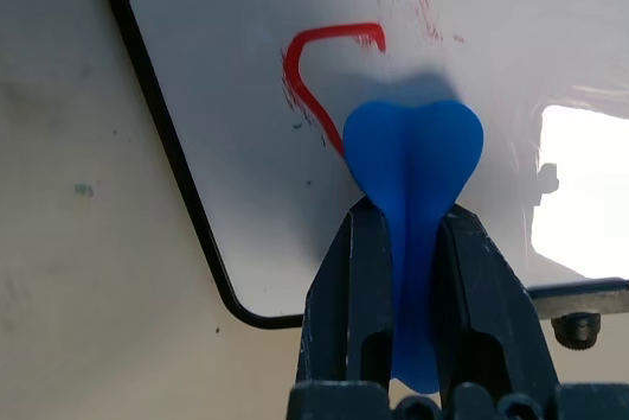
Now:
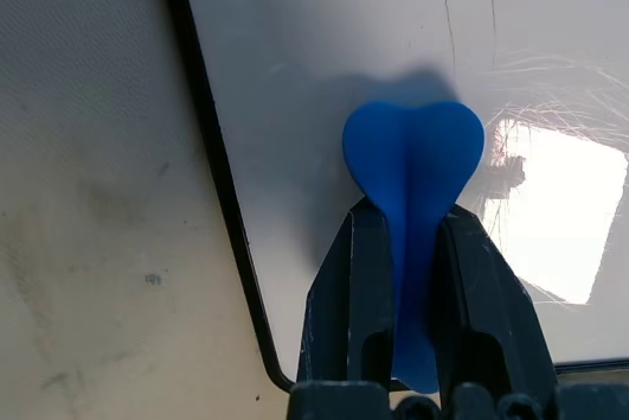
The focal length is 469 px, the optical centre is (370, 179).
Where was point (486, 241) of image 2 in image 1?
on the gripper
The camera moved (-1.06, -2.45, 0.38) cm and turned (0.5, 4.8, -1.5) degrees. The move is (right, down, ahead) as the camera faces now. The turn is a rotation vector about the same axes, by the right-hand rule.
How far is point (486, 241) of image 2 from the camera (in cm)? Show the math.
Same point in image 1: it moves with the camera, so can't triangulate
Depth ≈ 9.9 cm
